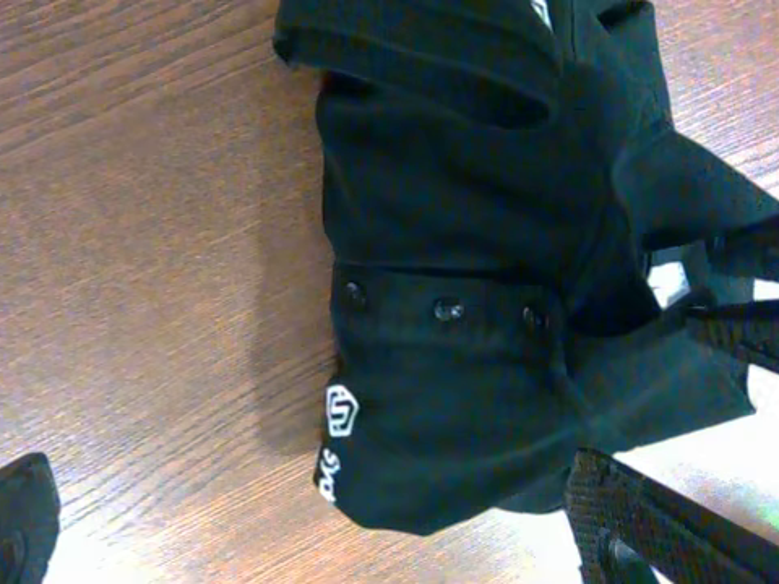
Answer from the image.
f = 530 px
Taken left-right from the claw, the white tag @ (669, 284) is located 7in right.
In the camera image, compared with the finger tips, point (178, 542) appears lower.
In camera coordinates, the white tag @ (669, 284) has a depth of 10in.
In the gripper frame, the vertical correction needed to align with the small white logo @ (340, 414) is 3in down.
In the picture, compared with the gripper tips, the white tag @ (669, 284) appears higher.
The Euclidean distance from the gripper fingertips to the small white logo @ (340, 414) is 5in.
